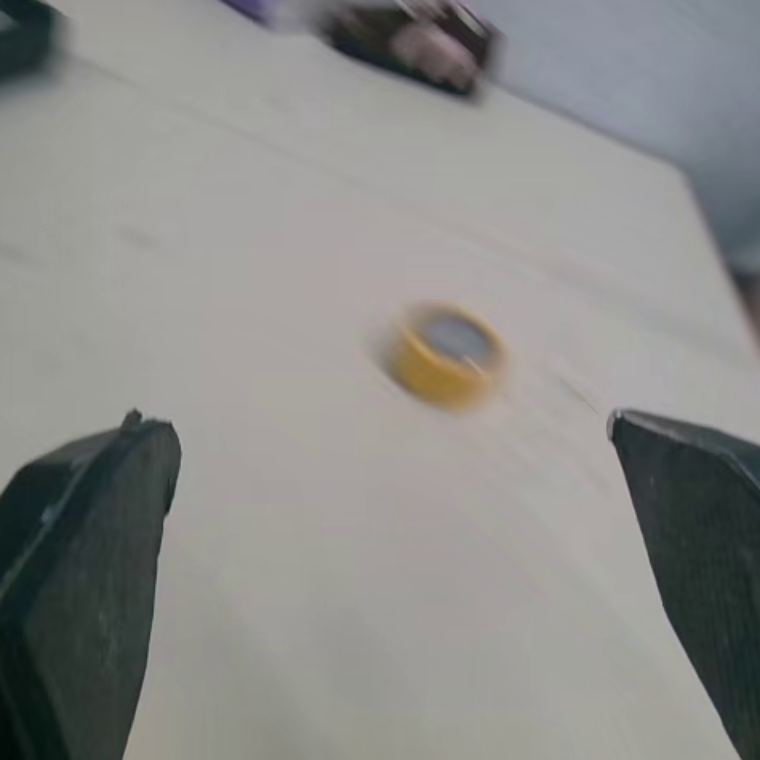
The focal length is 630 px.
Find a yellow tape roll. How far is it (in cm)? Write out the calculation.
Position in the image: (448, 356)
Opposite edges: (401, 331), (494, 383)
Apparent size = √((494 - 401)² + (383 - 331)²) = 107 px
True size ≈ 4.4 cm
Distance = focal length × true size / apparent size = 630 × 4.4 / 107 = 25.9 cm
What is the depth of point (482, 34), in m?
0.60
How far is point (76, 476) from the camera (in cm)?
7.0
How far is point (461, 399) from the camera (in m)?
0.26
